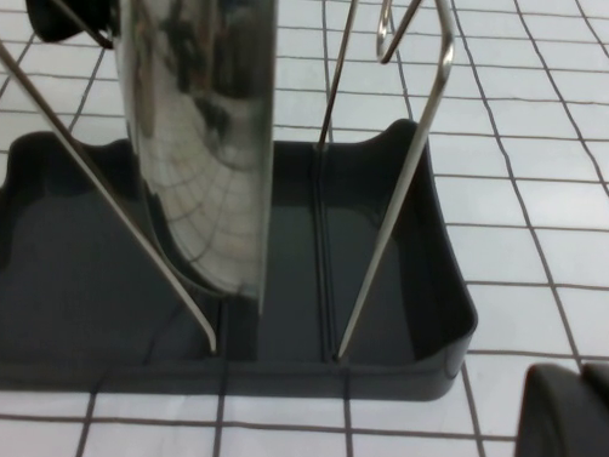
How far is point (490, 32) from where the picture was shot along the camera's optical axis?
55.1 centimetres

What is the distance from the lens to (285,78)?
48.1 centimetres

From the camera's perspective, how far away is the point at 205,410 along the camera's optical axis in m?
0.295

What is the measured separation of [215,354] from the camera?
12.22 inches

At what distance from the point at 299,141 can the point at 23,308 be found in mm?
165

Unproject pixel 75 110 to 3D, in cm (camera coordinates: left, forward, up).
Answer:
(13.5, 43.2, 7.0)

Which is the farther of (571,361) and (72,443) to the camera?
(571,361)

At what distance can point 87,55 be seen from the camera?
47.7 cm

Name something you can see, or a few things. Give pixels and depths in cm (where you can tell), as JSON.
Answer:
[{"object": "rack", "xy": [407, 331], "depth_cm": 33.2}, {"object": "tabletop", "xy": [576, 193], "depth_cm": 42.3}, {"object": "pot lid", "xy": [200, 119]}, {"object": "wire bars", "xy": [403, 180]}]

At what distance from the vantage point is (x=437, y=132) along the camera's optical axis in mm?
453

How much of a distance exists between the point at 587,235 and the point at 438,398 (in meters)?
0.144

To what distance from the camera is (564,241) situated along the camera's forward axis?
0.392m

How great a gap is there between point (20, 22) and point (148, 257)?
0.807 ft

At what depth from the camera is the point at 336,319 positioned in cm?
33.5

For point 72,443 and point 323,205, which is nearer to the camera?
point 72,443

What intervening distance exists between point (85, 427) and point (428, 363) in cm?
13.6

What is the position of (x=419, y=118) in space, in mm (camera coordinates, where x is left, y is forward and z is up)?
(-72, 464, 69)

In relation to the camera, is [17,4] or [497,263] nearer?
[497,263]
